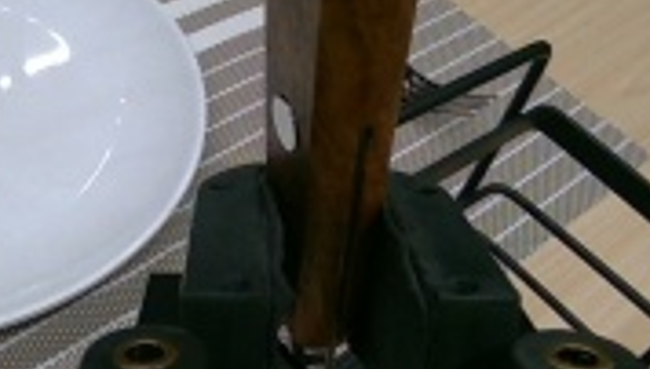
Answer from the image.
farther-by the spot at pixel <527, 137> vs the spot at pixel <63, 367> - 11.5 cm
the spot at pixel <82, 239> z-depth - 25.2 cm
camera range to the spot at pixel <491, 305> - 7.8 cm
